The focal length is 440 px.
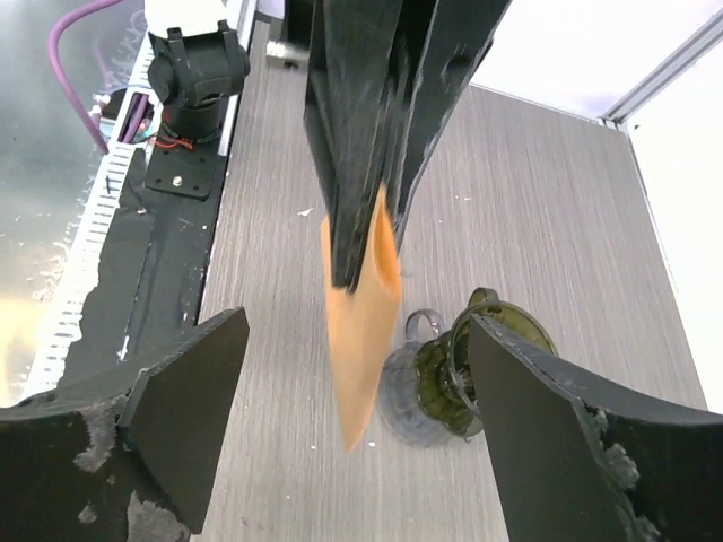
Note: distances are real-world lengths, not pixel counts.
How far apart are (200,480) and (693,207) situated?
864mm

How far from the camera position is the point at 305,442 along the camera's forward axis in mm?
436

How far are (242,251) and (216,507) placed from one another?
0.26 metres

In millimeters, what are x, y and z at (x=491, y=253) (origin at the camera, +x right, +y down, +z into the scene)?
(178, -24, 612)

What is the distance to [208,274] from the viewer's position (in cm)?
47.4

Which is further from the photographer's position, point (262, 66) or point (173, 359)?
point (262, 66)

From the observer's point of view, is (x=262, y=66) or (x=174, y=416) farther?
(x=262, y=66)

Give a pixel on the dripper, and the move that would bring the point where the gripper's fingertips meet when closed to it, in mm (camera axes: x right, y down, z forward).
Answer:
(433, 379), offset (62, 75, 227)

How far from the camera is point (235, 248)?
1.626 ft

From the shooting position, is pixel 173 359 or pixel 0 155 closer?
pixel 173 359

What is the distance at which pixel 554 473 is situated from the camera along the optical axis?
0.09m

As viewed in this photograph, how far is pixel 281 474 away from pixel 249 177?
0.34 metres

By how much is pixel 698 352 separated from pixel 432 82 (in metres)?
0.75

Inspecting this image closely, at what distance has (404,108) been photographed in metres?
0.13

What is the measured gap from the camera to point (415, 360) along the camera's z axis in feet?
1.34

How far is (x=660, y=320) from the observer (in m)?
0.67

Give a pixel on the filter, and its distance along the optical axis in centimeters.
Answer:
(364, 328), 14.7 centimeters

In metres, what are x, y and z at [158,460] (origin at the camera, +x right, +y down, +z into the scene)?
(-0.041, 0.038, 0.089)

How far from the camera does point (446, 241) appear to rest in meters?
0.60
